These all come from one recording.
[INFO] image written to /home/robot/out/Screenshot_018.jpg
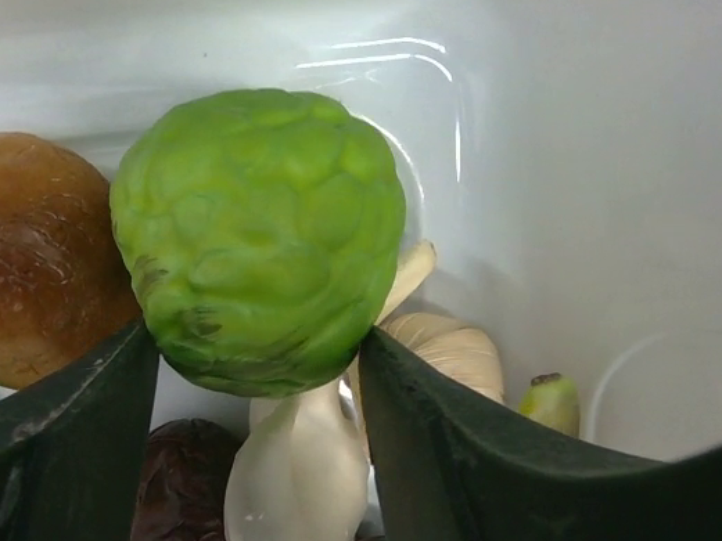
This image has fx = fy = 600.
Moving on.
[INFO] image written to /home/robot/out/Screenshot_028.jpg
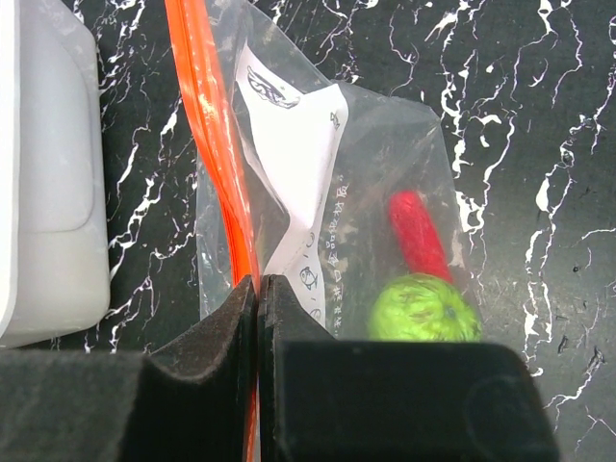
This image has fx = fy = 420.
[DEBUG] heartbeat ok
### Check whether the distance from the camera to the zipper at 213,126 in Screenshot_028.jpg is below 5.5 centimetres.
No

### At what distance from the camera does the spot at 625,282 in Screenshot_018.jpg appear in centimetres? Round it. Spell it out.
Sixteen centimetres

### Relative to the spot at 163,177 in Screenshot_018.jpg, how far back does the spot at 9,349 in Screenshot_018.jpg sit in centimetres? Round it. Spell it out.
Four centimetres

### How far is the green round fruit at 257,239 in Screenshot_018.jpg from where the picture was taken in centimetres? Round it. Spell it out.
Eleven centimetres

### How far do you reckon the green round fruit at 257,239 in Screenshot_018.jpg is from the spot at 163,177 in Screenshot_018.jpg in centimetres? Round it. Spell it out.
Two centimetres

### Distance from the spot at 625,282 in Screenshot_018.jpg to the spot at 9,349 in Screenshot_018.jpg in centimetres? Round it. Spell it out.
Sixteen centimetres

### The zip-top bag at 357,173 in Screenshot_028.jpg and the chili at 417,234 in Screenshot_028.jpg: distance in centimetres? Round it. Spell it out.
Seven centimetres

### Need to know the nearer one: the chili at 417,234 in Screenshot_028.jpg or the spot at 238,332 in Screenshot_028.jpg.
The spot at 238,332 in Screenshot_028.jpg

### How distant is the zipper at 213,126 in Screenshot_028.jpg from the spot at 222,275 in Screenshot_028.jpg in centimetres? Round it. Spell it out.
Twenty-eight centimetres

